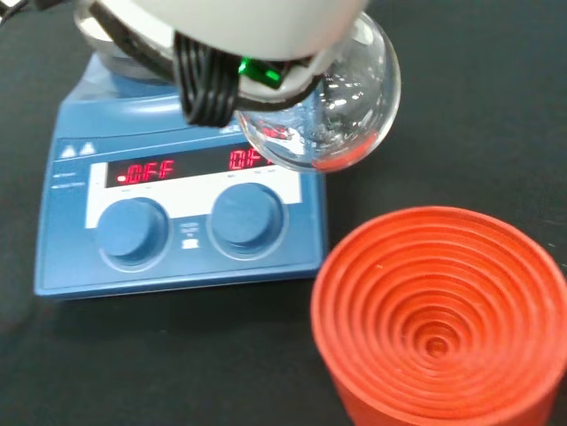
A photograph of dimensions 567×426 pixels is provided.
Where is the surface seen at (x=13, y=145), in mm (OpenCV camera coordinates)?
(-213, -54, 429)

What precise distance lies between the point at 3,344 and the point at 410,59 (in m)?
0.320

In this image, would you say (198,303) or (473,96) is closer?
(198,303)

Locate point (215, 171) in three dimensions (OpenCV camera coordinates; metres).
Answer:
(-0.038, -0.023, 0.289)

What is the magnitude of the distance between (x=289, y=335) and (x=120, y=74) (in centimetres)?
20.2

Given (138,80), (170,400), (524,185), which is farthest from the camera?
(138,80)

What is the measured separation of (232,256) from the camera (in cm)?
26.6

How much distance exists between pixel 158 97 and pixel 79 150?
55 mm

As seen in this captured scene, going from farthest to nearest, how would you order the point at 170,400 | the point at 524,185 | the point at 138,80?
the point at 138,80 → the point at 524,185 → the point at 170,400

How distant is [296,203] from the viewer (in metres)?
0.269

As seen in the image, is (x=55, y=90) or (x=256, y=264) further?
(x=55, y=90)

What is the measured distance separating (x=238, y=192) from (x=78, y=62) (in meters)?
0.310

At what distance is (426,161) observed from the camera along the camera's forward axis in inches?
12.79

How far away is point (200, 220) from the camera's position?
10.93 inches

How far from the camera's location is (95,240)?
0.944ft

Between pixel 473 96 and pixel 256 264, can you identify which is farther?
pixel 473 96

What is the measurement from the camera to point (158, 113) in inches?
12.44

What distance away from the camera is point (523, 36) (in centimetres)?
38.4

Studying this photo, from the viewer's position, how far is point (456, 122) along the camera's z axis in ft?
1.122

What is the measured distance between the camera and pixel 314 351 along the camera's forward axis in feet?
0.850

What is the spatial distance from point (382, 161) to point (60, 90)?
0.977 ft

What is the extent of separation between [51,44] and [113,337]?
14.17 inches

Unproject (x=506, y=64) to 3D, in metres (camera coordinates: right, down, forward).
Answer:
(0.148, -0.101, 0.368)
